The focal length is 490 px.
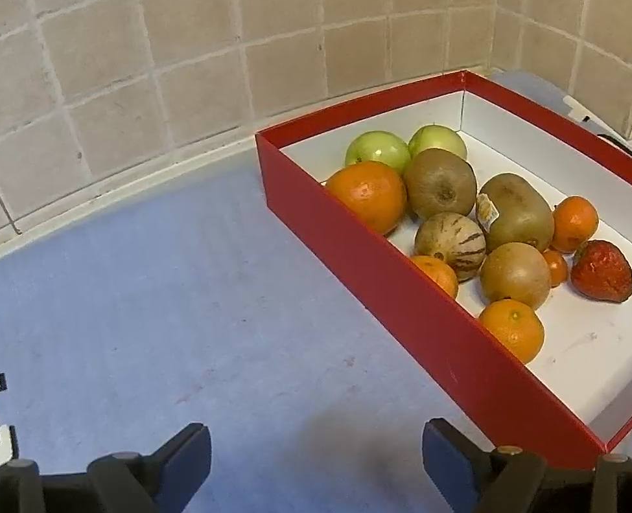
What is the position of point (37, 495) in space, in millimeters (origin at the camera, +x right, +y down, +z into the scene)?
(-52, 42, 70)

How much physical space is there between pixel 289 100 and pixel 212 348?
245 mm

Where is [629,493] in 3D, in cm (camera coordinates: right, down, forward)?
(5.9, 4.2, 6.8)

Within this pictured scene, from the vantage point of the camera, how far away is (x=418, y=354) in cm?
26.2

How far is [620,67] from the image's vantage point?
1.189 feet

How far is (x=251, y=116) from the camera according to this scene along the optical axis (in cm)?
41.4

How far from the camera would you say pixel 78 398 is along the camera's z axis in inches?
10.35

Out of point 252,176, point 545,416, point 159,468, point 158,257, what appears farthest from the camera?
point 252,176

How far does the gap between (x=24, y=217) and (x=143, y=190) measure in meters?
0.105

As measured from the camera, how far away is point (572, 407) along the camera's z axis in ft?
0.774

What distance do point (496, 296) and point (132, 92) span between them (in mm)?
301

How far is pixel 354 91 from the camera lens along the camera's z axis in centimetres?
45.3

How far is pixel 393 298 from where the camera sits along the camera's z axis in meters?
0.263

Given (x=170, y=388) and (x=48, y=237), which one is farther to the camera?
(x=48, y=237)

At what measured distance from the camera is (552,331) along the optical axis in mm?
274

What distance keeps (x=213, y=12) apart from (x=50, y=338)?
27.1 centimetres

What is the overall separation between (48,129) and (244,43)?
0.170 meters

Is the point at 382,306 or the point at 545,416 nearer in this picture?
the point at 545,416

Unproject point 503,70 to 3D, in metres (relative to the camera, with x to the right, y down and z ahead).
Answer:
(0.214, -0.220, 0.503)

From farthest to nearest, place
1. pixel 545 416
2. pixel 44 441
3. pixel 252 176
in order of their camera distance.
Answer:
pixel 252 176
pixel 44 441
pixel 545 416

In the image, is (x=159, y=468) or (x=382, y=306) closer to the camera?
(x=159, y=468)

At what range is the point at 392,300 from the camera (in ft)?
0.866

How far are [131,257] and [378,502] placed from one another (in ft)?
0.807
